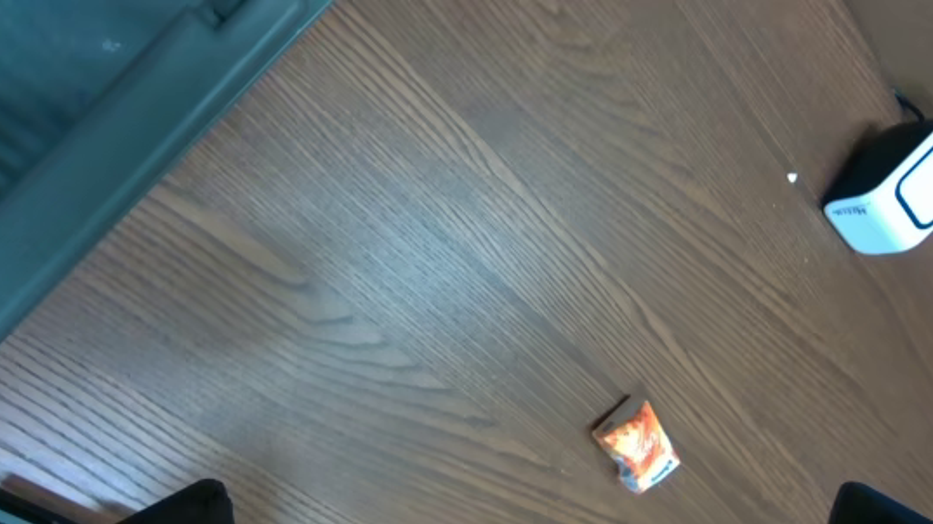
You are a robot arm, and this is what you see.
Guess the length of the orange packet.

approximately 78 millimetres

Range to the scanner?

approximately 530 millimetres

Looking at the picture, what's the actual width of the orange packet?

approximately 54 millimetres

